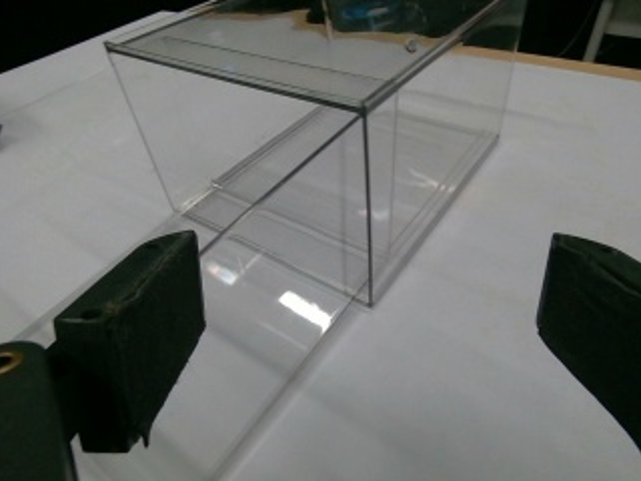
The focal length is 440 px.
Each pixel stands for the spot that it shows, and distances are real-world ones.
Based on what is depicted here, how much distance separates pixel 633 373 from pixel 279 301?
0.180 metres

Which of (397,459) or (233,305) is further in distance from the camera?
(233,305)

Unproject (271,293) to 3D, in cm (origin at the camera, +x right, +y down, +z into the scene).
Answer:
(-2.7, 2.9, 23.9)

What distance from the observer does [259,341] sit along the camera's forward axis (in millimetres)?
218

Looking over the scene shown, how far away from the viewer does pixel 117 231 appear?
0.291 meters

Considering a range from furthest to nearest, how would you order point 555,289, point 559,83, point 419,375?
point 559,83
point 419,375
point 555,289

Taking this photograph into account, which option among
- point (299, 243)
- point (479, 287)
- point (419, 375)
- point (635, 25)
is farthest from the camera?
point (635, 25)

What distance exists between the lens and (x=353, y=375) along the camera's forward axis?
0.200m

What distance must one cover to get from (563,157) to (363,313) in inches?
7.83

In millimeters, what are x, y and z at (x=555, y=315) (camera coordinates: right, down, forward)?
(49, 16, 90)

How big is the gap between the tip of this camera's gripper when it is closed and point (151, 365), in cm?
5.8

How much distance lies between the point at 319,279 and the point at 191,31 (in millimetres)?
153

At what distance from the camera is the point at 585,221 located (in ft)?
0.848

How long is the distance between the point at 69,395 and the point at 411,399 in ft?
0.502

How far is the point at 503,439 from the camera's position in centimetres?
17.4

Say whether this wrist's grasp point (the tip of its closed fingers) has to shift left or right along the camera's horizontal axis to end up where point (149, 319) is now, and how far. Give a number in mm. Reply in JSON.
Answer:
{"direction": "left", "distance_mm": 41}

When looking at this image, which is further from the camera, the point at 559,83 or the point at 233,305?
the point at 559,83

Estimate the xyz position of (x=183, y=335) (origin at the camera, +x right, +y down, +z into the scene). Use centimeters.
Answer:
(-2.7, 1.9, 8.7)

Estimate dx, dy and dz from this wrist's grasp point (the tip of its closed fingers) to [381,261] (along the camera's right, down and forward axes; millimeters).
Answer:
(18, 4, 103)

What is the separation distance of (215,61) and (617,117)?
32.1cm

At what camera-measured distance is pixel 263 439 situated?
0.599 feet

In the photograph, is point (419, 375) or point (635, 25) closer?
point (419, 375)

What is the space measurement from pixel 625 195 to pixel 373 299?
0.605 ft

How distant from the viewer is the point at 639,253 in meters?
0.237

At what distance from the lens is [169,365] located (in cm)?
8.1

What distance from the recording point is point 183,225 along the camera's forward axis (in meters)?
0.289

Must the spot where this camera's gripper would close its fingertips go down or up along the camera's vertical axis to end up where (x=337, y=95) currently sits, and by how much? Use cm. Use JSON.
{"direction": "up", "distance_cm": 5.9}
